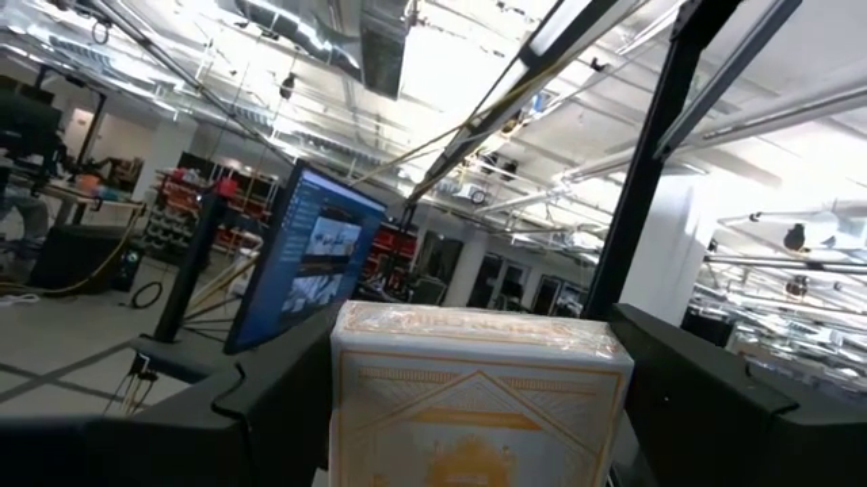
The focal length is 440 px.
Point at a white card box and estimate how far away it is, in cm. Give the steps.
Position in the image: (480, 392)
Endpoints: (335, 394), (623, 400)
Apparent span = √((623 − 335)² + (400 − 394)²) = 288 px
True span ≈ 6.1 cm
Distance = focal length × true span / apparent span = 440 × 6.1 / 288 = 9.3 cm
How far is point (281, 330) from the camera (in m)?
1.085
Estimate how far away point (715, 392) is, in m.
0.069
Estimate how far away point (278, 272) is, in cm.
95.3
